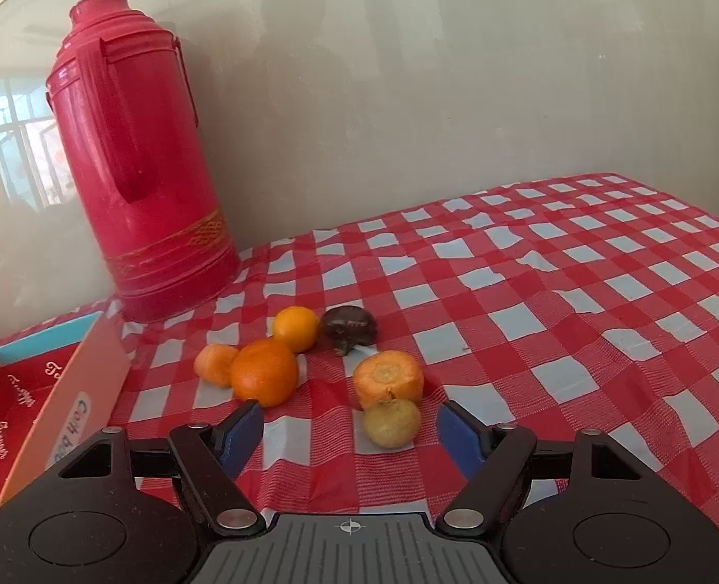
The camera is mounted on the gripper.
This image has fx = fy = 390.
lens-to-spot at pixel (557, 70) distance: 0.453m.
closer to viewer the spot at pixel (429, 177) vs the spot at pixel (515, 308): The spot at pixel (515, 308).
the spot at pixel (577, 362) camera range: 0.200m.
depth reading for the spot at pixel (554, 73): 0.456m.
